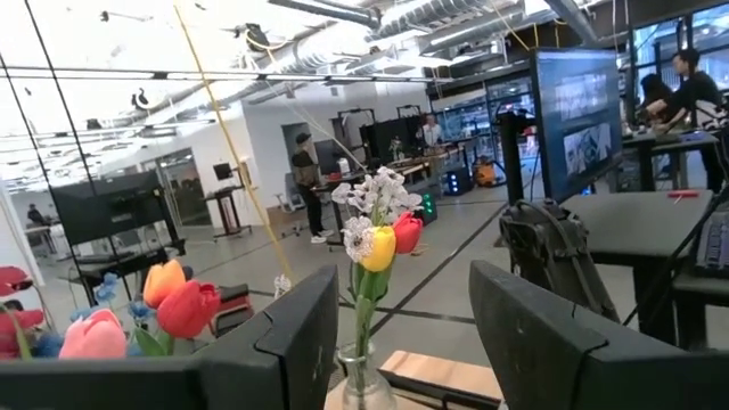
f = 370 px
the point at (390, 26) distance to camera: 14.3 feet
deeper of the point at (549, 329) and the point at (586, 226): The point at (586, 226)
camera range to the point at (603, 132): 4.1 feet
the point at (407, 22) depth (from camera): 14.2 feet
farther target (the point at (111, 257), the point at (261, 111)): The point at (261, 111)
